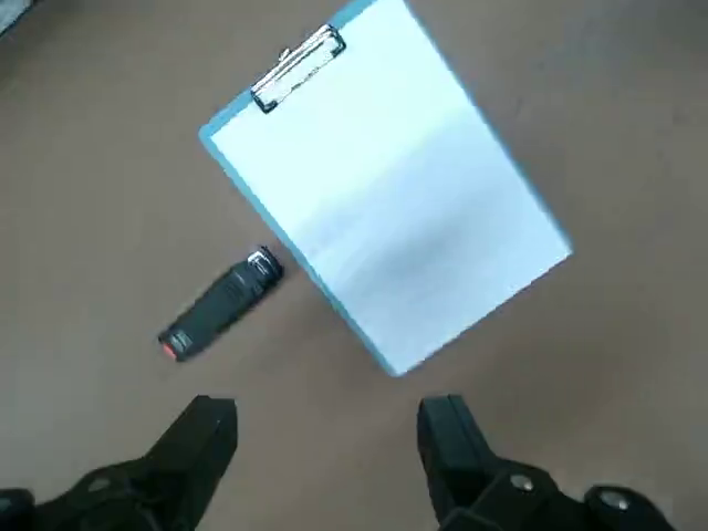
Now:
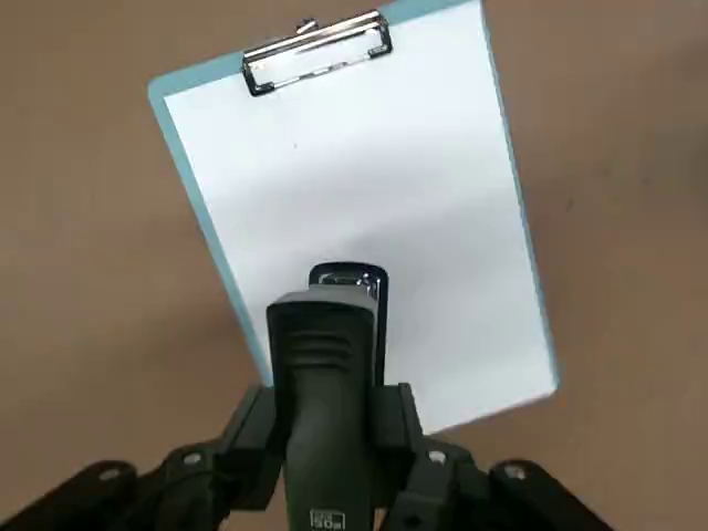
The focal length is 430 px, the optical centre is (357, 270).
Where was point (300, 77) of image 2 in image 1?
[292, 89]
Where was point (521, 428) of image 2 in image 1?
[554, 293]
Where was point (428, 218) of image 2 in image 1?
[416, 152]
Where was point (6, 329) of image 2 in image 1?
[159, 329]
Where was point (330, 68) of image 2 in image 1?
[309, 74]
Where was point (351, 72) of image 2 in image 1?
[325, 72]
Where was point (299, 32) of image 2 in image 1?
[280, 59]
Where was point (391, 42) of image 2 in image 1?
[344, 41]
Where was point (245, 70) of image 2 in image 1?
[254, 98]
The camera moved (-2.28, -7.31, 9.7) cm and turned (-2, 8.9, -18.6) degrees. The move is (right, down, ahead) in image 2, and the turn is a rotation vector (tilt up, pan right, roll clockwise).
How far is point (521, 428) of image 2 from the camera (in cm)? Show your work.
Same point in image 1: (554, 293)
Lens distortion: small
Without the rotation = (554, 293) rotated by (2, -8.9, 18.6) degrees = (465, 325)
Disparity in y = 325 − 428 = -103 px
Pixels from centre = 325 − 270 = 55 px
Depth = (focal length × move down − pixels from centre × move ahead) / disparity = (430 × (-7.31) − 55 × 9.7) / (-103) = (-3143.3 − 533.5) / (-103) = -3676.8 / (-103) = 35.7 cm
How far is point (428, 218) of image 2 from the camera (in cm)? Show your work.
Same point in image 1: (416, 152)
Lens distortion: small
Without the rotation = (416, 152) rotated by (2, -8.9, 18.6) degrees = (387, 152)
Disparity in y = 152 − 218 = -66 px
Pixels from centre = 152 − 270 = -118 px
Depth = (focal length × move down − pixels from centre × move ahead) / disparity = (430 × (-7.31) − (-118) × 9.7) / (-66) = (-3143.3 − (-1144.6)) / (-66) = -1998.7 / (-66) = 30.3 cm
